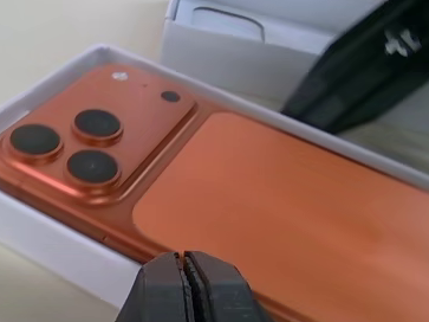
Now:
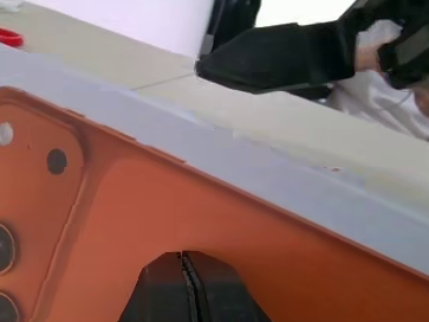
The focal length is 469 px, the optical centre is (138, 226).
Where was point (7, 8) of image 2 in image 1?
out of view
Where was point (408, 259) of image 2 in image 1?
out of view
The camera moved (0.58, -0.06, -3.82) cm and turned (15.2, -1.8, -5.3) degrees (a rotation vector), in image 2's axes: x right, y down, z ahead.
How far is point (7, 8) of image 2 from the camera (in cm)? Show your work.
Match in image 1: out of view, so can't triangulate
Estimated depth ≈ 64.7 cm
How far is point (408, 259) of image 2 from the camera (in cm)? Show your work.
Match in image 1: out of view, so can't triangulate
Estimated depth ≈ 9.0 cm
